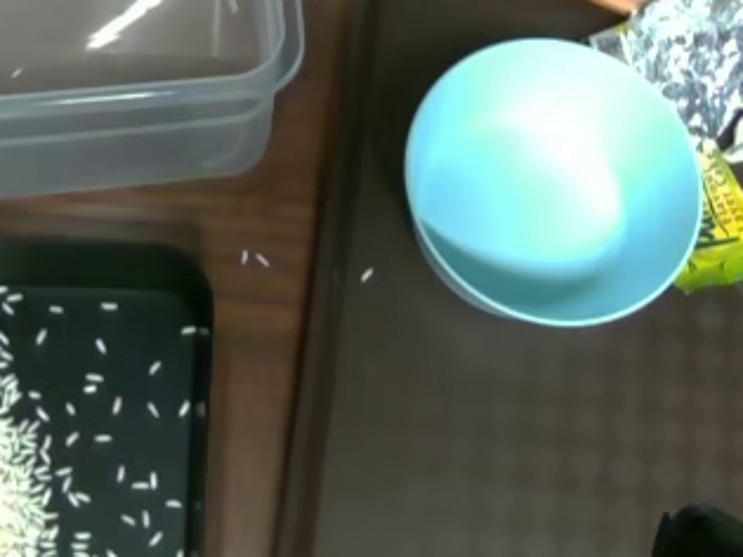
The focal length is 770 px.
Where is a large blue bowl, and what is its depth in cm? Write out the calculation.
Location: (553, 171)
Endpoints: (554, 41), (554, 324)
Size in pixels = 324 − 41 = 283 px
True size ≈ 11.8 cm
Distance from the camera = focal length × true size ÷ size in pixels = 770 × 11.8 ÷ 283 = 32.1 cm
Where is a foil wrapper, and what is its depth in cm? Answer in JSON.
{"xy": [704, 41], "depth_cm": 32.7}
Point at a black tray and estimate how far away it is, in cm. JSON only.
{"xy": [505, 440], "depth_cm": 32.1}
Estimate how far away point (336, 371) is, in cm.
32.5
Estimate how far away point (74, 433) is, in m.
0.314
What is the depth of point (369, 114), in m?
0.355
